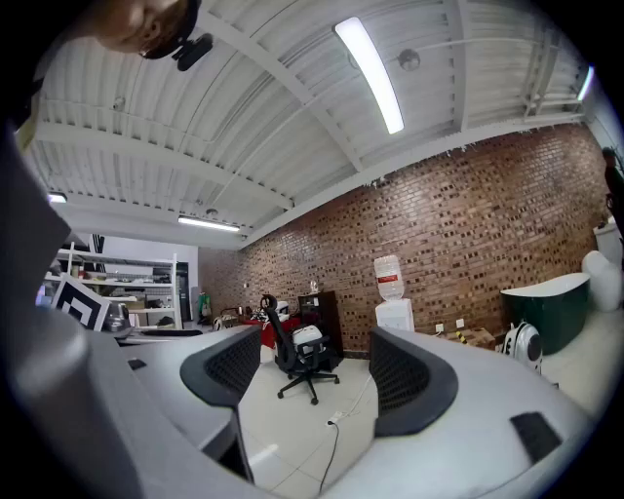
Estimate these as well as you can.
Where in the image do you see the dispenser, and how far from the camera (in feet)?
(395, 309), 3.8 ft
